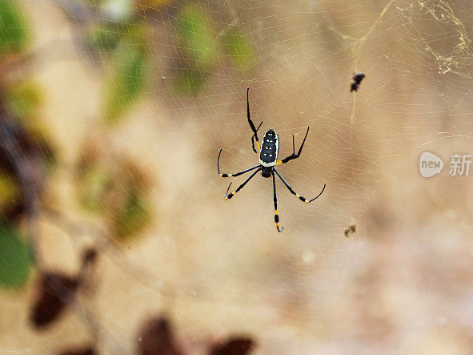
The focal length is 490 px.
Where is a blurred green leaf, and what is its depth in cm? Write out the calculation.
Pixel: (126, 79)
Edges: (111, 121), (138, 44)
Span in pixels = √((138 - 111)² + (121 - 44)²) = 82 px
Real span ≈ 6.4 cm
Distance = focal length · real span / span in pixels = 490 · 6.4 / 82 = 38.2 cm
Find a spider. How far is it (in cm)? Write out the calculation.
Pixel: (266, 162)
Edges: (246, 90), (282, 229)
Span in pixels = √((282 - 246)² + (229 - 90)²) = 144 px
Real span ≈ 11.3 cm
Distance = focal length · real span / span in pixels = 490 · 11.3 / 144 = 38.5 cm
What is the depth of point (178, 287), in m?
0.414
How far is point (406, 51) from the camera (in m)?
0.374
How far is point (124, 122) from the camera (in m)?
0.390
